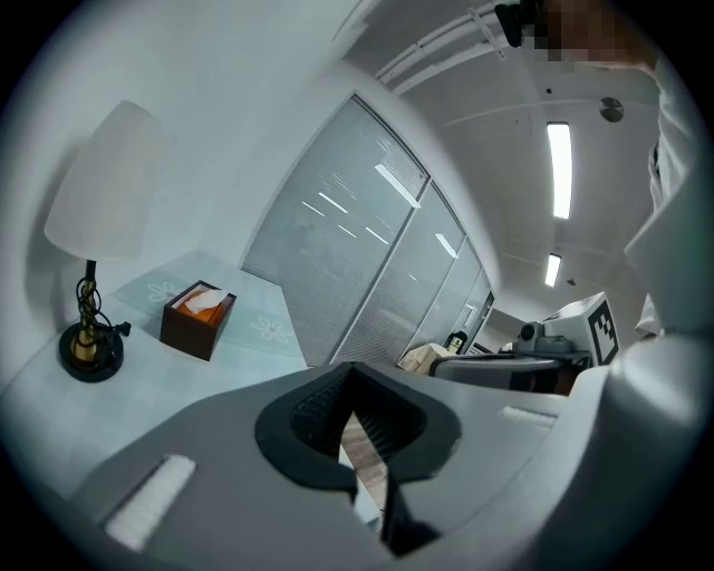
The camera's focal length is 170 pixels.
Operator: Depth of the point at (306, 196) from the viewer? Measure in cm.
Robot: Close to 103.4 cm.
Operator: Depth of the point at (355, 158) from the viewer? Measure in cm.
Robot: Close to 110.7 cm.
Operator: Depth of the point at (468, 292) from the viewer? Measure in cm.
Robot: Close to 262.8 cm.
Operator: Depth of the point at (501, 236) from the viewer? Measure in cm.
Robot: Close to 257.3 cm.
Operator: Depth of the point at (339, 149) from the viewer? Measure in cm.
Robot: Close to 103.0 cm.
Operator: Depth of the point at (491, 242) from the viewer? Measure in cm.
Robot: Close to 267.3 cm.
